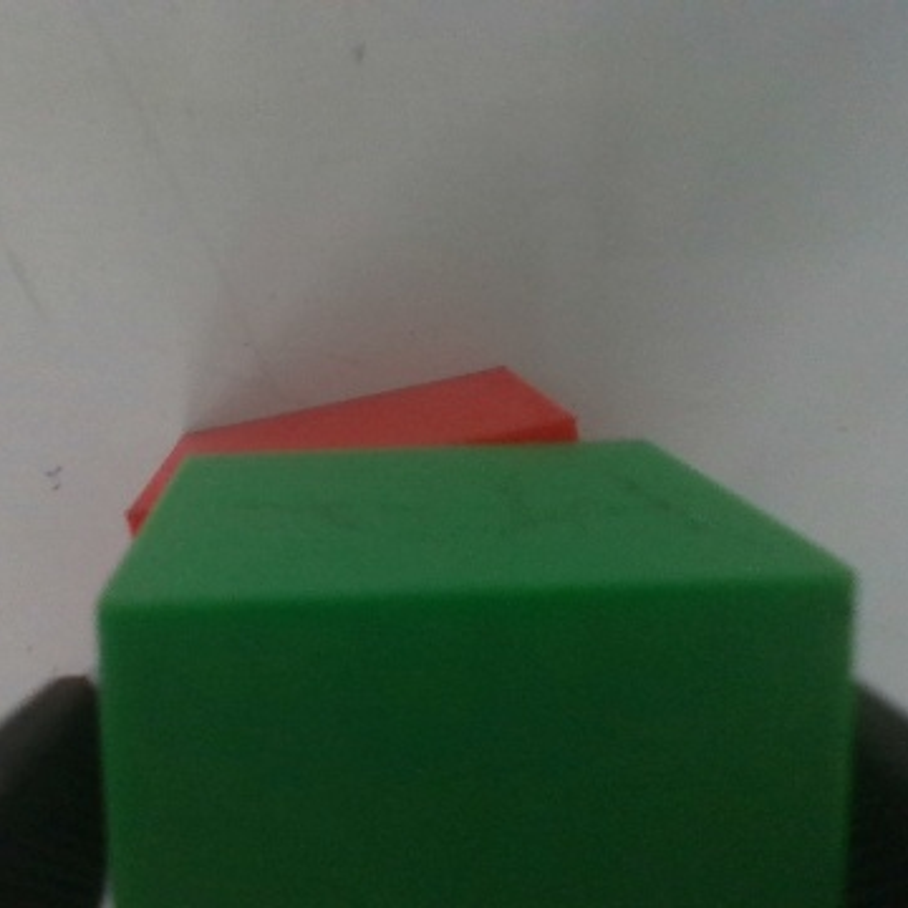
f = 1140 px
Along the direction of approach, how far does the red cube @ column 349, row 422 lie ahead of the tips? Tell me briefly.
Roughly 5.6 cm ahead of the tips.
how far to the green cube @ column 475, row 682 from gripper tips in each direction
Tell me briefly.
Travel 0.2 cm to the right, 2.2 cm up and 2.1 cm back.
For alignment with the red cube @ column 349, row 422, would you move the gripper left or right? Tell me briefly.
Left!
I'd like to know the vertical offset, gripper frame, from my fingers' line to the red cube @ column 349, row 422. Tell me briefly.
I'd say 1.7 cm up.
